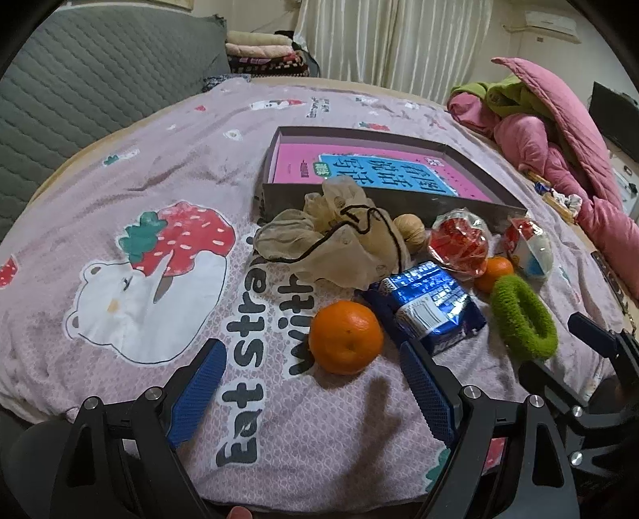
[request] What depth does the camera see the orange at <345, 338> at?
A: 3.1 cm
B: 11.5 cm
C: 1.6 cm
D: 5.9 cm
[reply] B
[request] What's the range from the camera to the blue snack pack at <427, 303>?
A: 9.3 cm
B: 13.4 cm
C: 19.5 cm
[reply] B
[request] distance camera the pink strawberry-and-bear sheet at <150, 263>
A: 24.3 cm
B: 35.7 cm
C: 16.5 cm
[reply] C
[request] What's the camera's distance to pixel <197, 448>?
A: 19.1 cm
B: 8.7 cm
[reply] B
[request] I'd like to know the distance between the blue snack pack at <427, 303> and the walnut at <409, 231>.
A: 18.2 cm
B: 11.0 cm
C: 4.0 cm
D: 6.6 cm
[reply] D
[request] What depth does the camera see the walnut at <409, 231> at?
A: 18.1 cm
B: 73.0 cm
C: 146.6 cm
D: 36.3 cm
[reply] A
